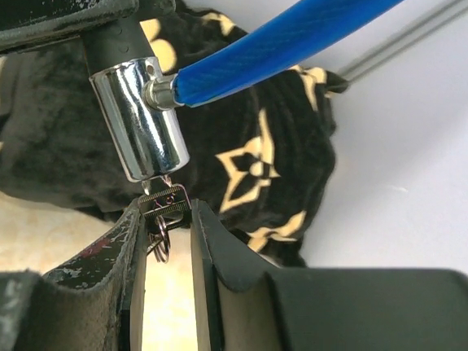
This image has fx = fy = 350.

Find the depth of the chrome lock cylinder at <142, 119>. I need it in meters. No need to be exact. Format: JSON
{"answer_m": 0.12}
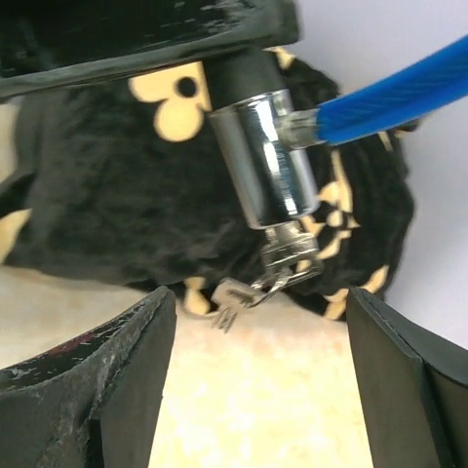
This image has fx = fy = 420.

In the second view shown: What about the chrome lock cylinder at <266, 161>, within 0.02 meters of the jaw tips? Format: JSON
{"answer": false}
